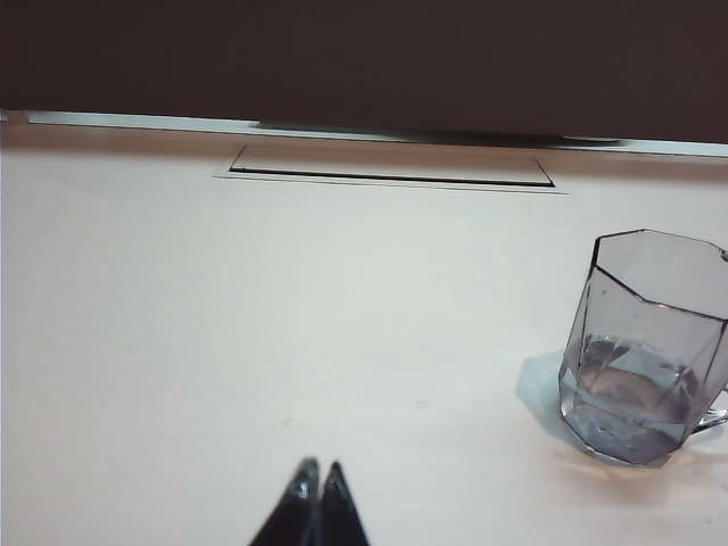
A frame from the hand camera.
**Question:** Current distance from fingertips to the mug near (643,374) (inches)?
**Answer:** 7.7

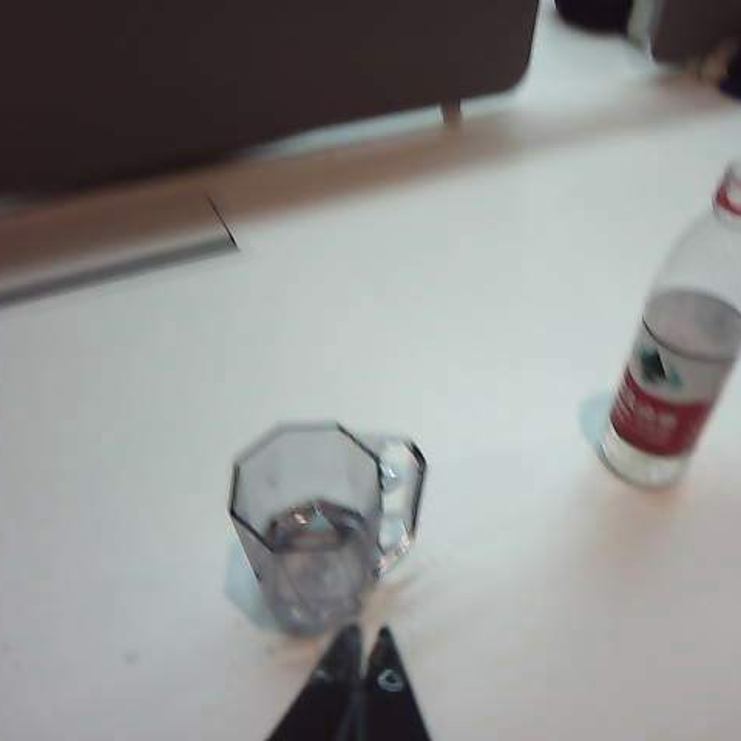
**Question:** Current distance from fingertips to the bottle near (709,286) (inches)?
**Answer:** 13.9

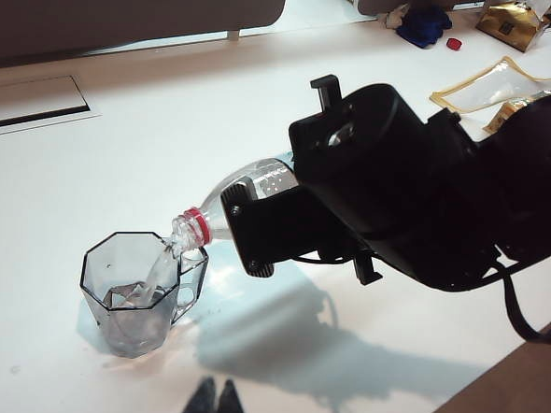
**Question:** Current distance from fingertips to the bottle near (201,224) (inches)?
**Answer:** 9.9

